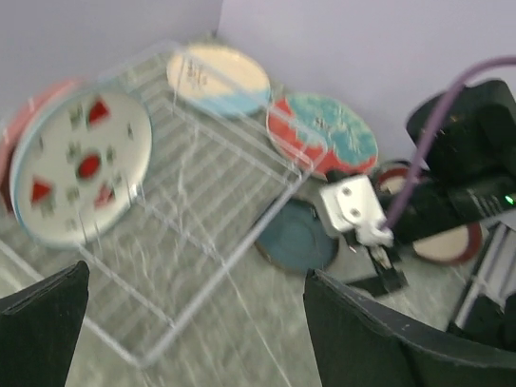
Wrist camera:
- If this photo were rotated a quarter turn anticlockwise, which part would the pink dotted plate at (12, 133) end up in, bottom or top?
- bottom
- If the camera panned right, would the pink dotted plate at (12, 133)'s distance from the centre of the view grow?
- yes
